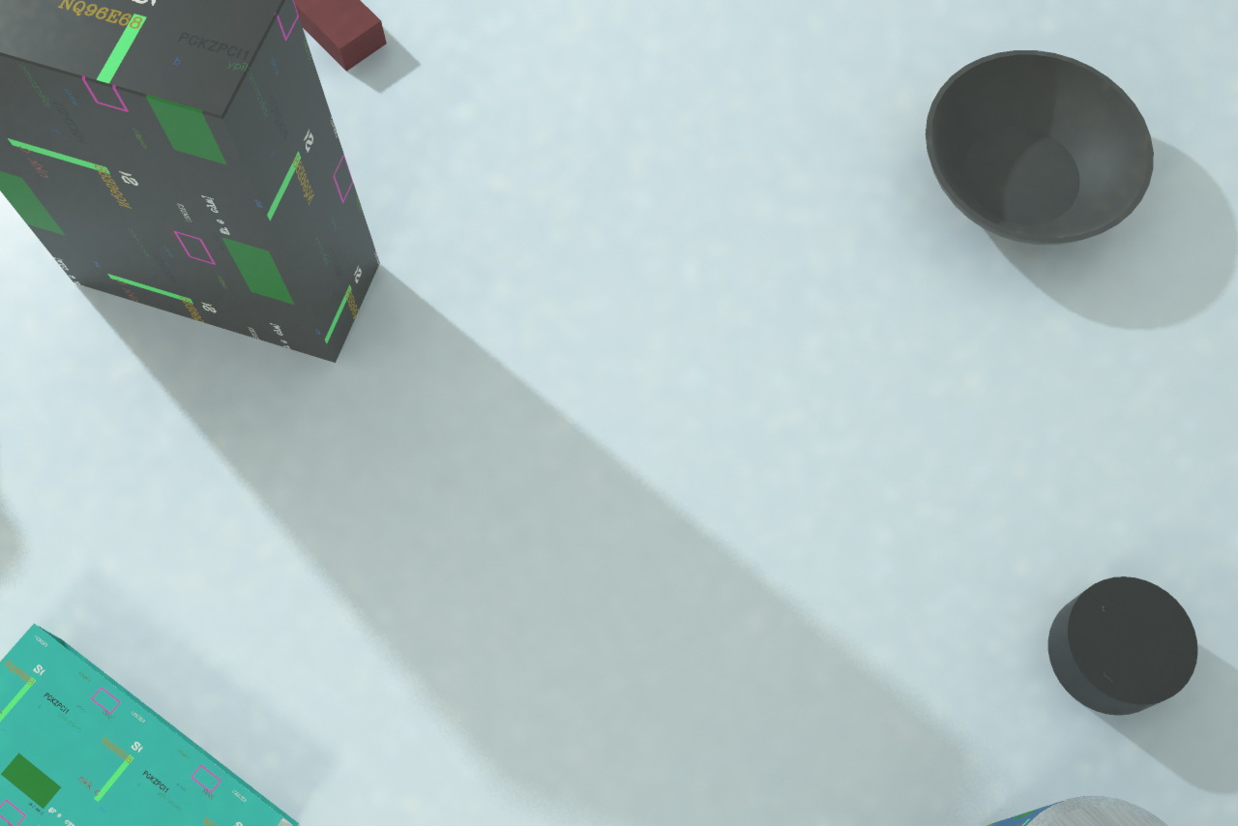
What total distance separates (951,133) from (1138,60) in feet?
0.423

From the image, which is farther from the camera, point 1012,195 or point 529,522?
point 1012,195

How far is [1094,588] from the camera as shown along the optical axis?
1.932 feet

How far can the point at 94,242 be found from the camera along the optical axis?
0.612 meters

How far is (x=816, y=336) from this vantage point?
666mm

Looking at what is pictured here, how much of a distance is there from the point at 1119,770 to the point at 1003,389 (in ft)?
0.617

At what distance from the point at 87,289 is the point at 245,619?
7.80 inches

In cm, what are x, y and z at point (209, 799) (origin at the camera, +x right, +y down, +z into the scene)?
(-17.1, 16.2, 54.8)

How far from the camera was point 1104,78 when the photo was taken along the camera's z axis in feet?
2.254

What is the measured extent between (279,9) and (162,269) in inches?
7.10

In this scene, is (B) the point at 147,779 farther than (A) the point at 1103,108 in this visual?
No

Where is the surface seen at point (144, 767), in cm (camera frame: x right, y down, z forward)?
(-20.0, 14.9, 55.2)

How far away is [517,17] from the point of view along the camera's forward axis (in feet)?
2.428

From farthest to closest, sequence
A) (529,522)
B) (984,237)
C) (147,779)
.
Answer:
1. (984,237)
2. (529,522)
3. (147,779)

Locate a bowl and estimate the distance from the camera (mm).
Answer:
[1039, 147], 706 mm

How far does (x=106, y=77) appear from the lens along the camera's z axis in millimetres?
469

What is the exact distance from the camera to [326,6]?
2.354 feet

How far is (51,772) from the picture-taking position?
551 millimetres
